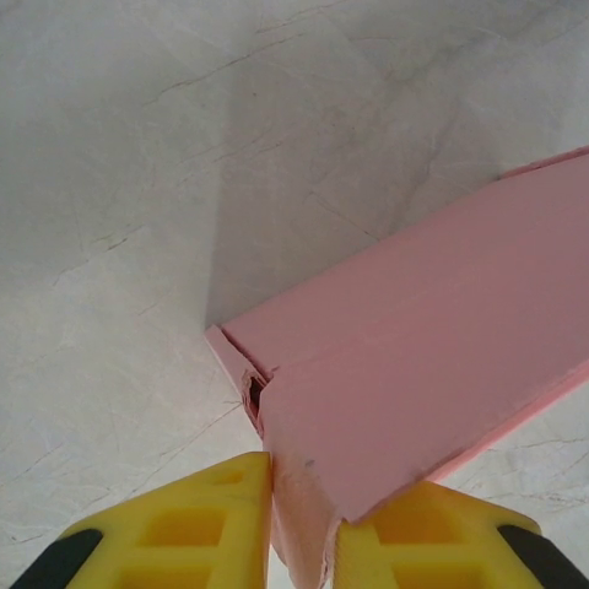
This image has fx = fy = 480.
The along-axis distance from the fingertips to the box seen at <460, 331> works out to 1.7 cm.
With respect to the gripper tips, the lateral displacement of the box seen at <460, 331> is 3.3 cm right.
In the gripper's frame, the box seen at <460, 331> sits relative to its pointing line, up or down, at 2.3 cm up.
